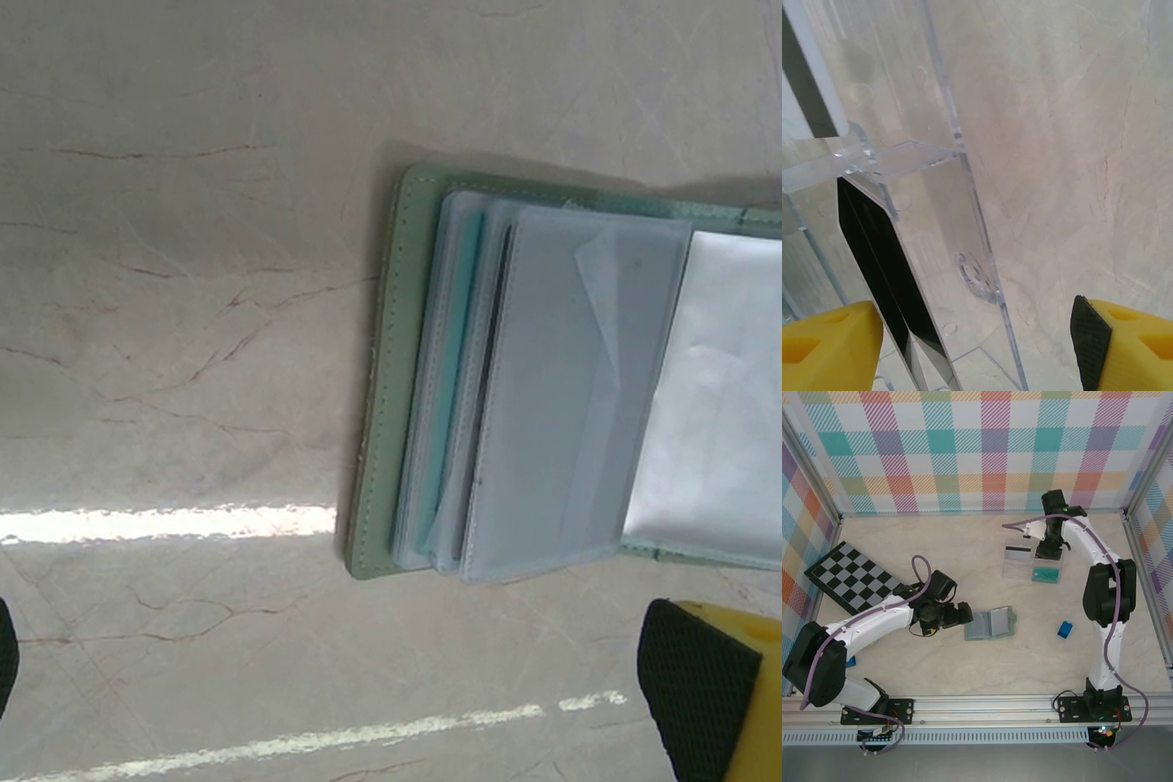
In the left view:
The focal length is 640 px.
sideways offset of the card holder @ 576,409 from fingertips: Right: 6.4 cm
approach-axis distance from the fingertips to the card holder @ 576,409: 7.6 cm
